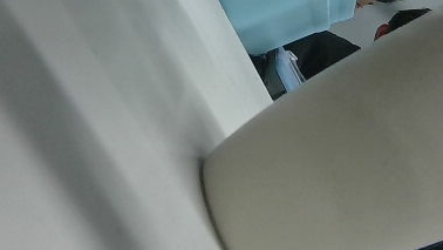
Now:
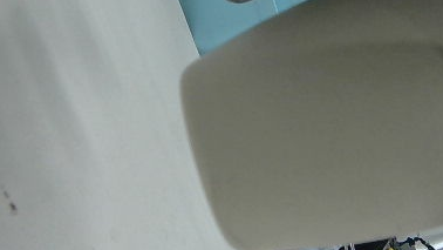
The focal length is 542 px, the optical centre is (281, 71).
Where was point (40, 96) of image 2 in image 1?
[185, 127]
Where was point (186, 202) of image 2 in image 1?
hidden
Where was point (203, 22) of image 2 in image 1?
[237, 0]
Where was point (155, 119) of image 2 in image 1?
[246, 119]
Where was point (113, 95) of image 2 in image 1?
[219, 104]
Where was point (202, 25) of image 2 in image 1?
[236, 3]
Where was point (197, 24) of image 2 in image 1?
[231, 2]
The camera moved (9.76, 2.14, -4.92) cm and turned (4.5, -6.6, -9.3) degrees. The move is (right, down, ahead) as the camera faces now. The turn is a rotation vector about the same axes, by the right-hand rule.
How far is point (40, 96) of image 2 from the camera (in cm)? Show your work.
Same point in image 1: (185, 127)
Lens distortion: small
Corrected for the turn = (185, 127) rotated by (-4.5, 6.6, 9.3) degrees = (236, 158)
Disparity in x = 236 - 40 = 196 px
Pixels from centre = 236 - 281 = -45 px
Depth = (focal length * move right - pixels from centre * move ahead) / disparity = (542 * 9.76 - (-45) * (-4.92)) / 196 = (5289.92 - 221.4) / 196 = 5068.52 / 196 = 25.9 cm
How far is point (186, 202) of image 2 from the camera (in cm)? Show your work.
Same point in image 1: hidden, so can't triangulate
Depth: about 38.6 cm
